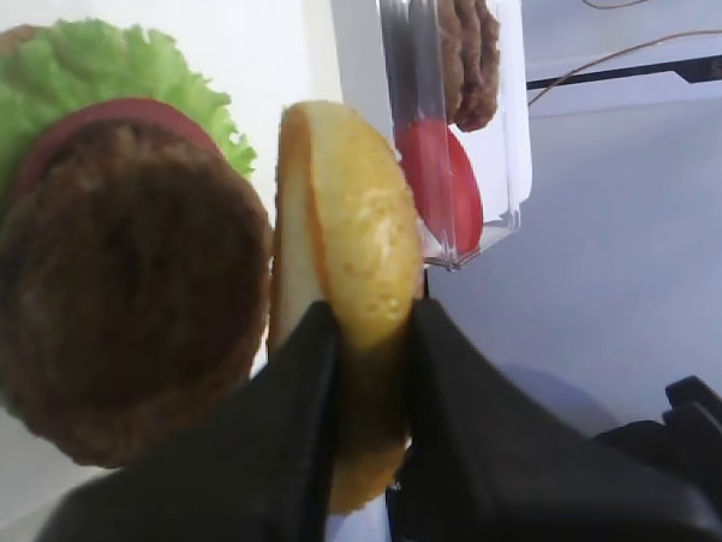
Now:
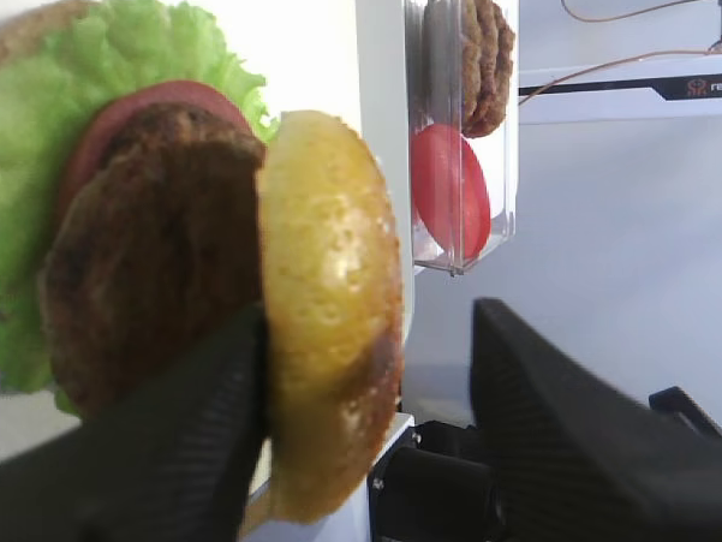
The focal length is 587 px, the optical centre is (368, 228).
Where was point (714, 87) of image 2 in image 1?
out of view
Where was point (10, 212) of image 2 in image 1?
out of view
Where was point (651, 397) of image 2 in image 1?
[668, 387]
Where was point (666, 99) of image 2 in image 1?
[689, 82]
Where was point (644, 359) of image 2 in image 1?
[686, 350]
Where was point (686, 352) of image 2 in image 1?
out of view
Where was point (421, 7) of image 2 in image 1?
[405, 4]
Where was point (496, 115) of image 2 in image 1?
[487, 107]
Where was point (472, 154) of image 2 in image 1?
[459, 146]
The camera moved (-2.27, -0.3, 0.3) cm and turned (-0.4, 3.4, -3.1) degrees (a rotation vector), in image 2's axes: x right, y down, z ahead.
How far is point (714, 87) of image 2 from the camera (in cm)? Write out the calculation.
Same point in image 1: out of view, so can't triangulate
Depth ~ 103.6 cm
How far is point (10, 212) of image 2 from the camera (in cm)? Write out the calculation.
Same point in image 1: out of view, so can't triangulate
Depth ~ 12.3 cm
